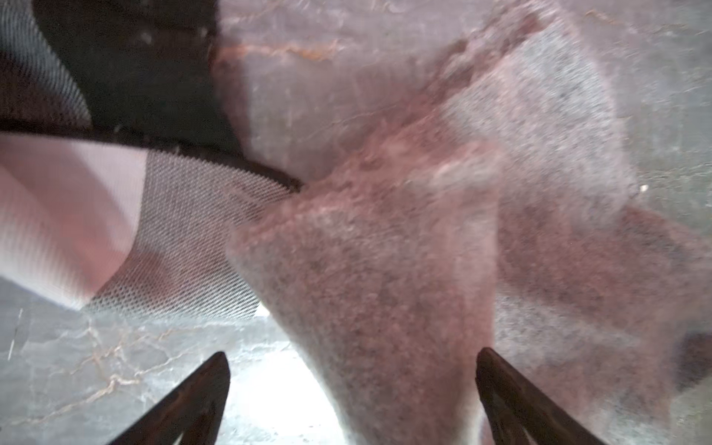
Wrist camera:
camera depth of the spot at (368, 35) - 17.0 centimeters
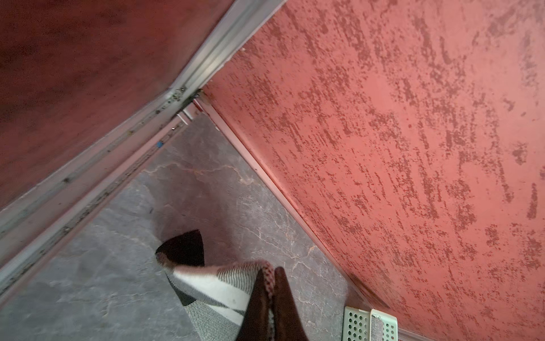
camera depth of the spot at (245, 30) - 25.3 centimeters
